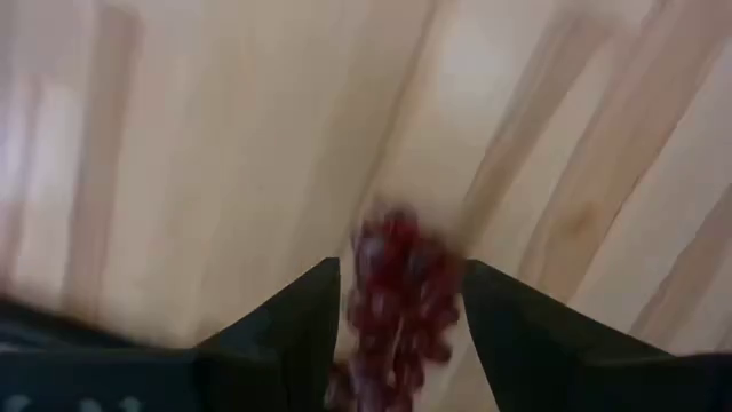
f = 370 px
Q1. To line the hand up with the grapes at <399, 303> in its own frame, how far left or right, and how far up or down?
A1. 0.004 meters right / 0.050 meters down.

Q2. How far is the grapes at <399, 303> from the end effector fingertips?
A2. 0.077 meters.

